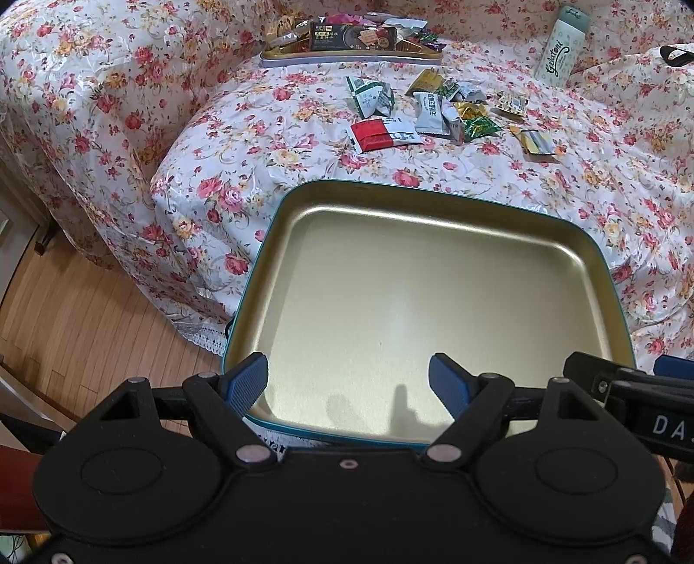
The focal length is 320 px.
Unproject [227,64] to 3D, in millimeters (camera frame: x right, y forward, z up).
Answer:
(-219, 450, 388)

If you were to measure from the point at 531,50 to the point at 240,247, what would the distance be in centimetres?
68.5

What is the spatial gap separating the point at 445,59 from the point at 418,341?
0.52 metres

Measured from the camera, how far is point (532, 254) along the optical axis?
0.28 metres

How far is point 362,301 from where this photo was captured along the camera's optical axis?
0.26 m

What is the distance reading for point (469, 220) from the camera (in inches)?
11.54

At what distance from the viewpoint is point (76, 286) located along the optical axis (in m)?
0.94

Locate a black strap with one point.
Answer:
[674,53]

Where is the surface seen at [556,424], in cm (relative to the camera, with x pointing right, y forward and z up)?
(4.9, 6.0, -3.4)

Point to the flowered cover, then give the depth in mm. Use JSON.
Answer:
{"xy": [216, 143], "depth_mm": 343}

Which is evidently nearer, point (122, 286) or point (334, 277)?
point (334, 277)

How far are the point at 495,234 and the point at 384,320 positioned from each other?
14.5cm

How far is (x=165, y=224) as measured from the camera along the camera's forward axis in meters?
0.34

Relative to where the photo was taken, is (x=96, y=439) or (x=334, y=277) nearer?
(x=96, y=439)

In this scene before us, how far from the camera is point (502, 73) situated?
0.44 meters

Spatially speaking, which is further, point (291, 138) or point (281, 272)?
point (291, 138)

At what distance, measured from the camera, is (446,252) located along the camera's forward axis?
0.921 feet

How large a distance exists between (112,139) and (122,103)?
0.167 feet

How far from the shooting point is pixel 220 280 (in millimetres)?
339

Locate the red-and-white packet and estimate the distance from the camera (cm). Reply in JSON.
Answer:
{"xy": [384, 133], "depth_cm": 32.8}
